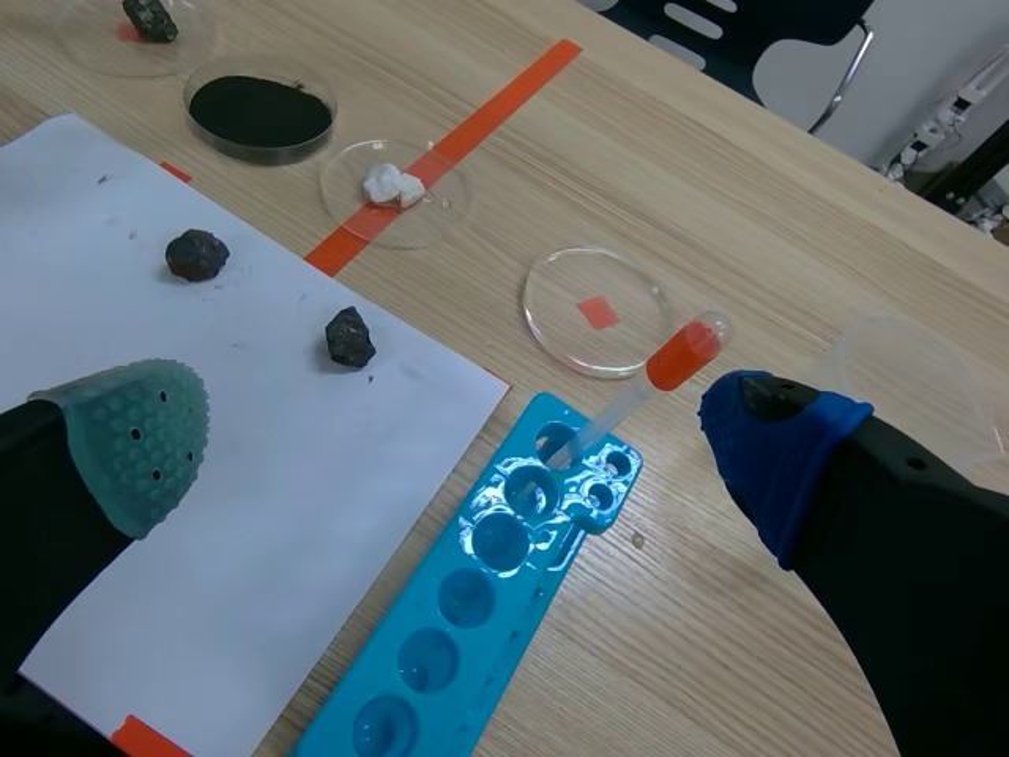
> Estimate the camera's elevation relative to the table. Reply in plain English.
The camera is at 0.280 metres.
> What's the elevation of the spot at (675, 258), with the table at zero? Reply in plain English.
It's 0.000 metres up.
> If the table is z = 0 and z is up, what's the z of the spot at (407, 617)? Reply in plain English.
Its height is 0.073 metres.
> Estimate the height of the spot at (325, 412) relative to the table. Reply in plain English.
Its height is 0.000 metres.
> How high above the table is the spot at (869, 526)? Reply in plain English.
It's 0.214 metres up.
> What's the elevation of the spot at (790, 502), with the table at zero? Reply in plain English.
Its height is 0.201 metres.
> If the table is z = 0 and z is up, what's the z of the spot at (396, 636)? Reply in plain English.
Its height is 0.073 metres.
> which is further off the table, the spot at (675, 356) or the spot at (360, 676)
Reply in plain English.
It's the spot at (675, 356).
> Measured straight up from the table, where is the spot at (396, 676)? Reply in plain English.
It's 0.073 metres up.
